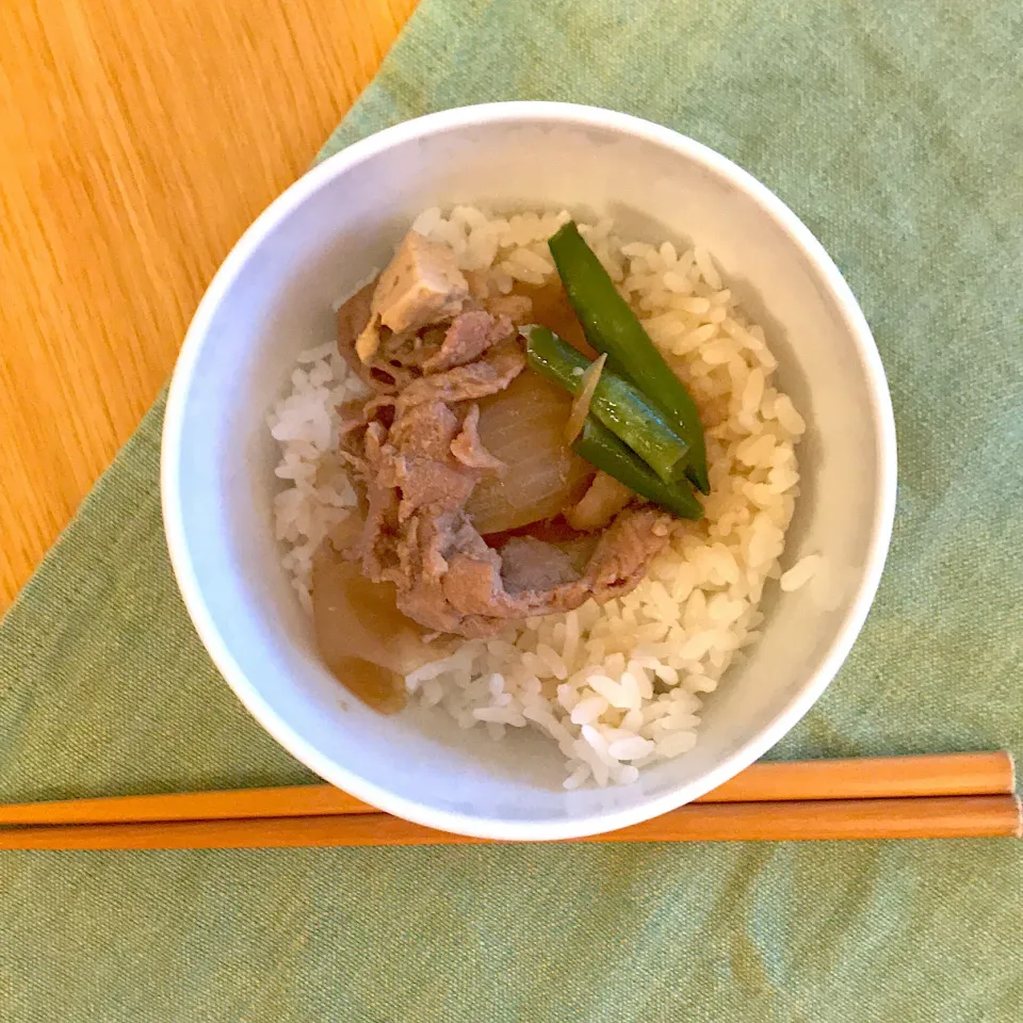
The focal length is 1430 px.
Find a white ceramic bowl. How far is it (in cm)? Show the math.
Pixel: (301, 315)
Edges: (189, 609), (844, 289)
Apparent span = sqrt((844 - 189)^2 + (609 - 289)^2) = 729 px
Actual span: about 13.1 cm
Distance from the camera = focal length * actual span / apparent span = 1430 * 13.1 / 729 = 25.7 cm
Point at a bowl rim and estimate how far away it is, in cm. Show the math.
Pixel: (528, 117)
Edges: (517, 837), (538, 101)
Apparent span = sqrt((538 - 517)^2 + (837 - 101)^2) = 736 px
Actual span: about 12.6 cm
Distance from the camera = focal length * actual span / apparent span = 1430 * 12.6 / 736 = 24.5 cm
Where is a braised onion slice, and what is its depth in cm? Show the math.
Pixel: (366, 632)
Edges: (317, 553), (404, 704)
Apparent span = sqrt((404 - 317)^2 + (704 - 553)^2) = 174 px
Actual span: about 3.3 cm
Distance from the camera = focal length * actual span / apparent span = 1430 * 3.3 / 174 = 27.1 cm
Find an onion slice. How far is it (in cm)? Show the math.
Pixel: (525, 456)
Edges: (515, 529), (538, 375)
Apparent span = sqrt((538 - 515)^2 + (529 - 375)^2) = 156 px
Actual span: about 2.9 cm
Distance from the camera = focal length * actual span / apparent span = 1430 * 2.9 / 156 = 26.6 cm
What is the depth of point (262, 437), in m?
0.28
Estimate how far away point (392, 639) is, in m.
0.27
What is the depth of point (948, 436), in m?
0.30
